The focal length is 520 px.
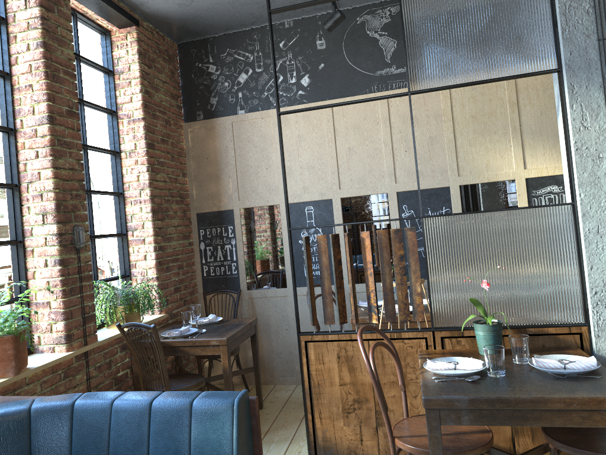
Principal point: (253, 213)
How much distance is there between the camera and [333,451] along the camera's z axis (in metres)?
2.89

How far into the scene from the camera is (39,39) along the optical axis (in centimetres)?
314

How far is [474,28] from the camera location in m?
2.71

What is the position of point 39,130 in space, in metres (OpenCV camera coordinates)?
(-1.29, -0.50, 3.13)

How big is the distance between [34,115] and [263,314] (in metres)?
2.67

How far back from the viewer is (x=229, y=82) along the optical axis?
16.2ft

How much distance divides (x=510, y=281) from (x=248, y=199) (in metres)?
2.63

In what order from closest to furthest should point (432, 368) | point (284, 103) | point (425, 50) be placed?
point (432, 368), point (425, 50), point (284, 103)

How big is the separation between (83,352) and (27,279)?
21.8 inches

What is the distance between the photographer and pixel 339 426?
288cm

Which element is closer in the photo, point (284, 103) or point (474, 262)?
point (474, 262)

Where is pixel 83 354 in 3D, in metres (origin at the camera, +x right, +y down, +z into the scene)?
(-1.04, 0.87, 3.21)

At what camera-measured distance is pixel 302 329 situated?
15.5ft

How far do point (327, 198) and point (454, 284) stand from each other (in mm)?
2023

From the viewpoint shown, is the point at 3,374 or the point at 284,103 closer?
the point at 3,374

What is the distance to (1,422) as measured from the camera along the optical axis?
6.66ft

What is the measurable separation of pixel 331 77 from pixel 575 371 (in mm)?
3192

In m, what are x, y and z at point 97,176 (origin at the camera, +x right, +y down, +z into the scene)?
(-1.22, -0.29, 4.07)

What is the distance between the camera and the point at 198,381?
11.5 feet

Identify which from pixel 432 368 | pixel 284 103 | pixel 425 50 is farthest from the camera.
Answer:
pixel 284 103

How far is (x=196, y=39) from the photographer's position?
5.02 m

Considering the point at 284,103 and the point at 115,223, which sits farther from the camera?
the point at 284,103

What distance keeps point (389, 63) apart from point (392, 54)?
8 centimetres
